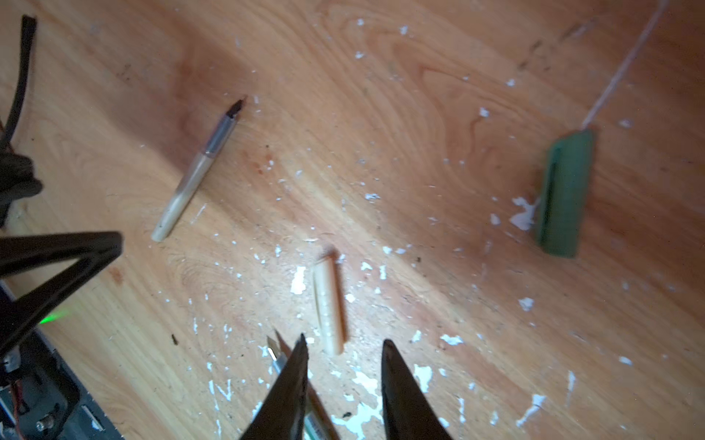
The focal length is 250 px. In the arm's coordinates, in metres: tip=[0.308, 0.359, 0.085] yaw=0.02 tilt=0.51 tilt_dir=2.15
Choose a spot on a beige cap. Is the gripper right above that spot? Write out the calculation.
Beige cap: at (328, 304)
Where the gripper would land: (371, 292)
Offset right in the image ~ -0.026 m
Offset up in the image ~ -0.006 m
Image right, in the arm's axes = (cos(yaw), sin(yaw)) = (cos(0.02), sin(0.02)) = (1.000, 0.020)
Image up, in the arm's axes = (-sin(yaw), cos(yaw)) = (-0.020, 1.000)
Move = offset right * image right + offset up * image up = -0.026 * (1.000, 0.020) + (-0.006) * (-0.020, 1.000) = (-0.026, -0.007) m
Goal = tip + move = (0.308, 0.359) + (-0.026, -0.007) = (0.282, 0.352) m
Length of the move = sqrt((-0.026)**2 + (-0.007)**2) = 0.027 m
Lined up (within 0.02 m)? 0.027 >= 0.02, so no
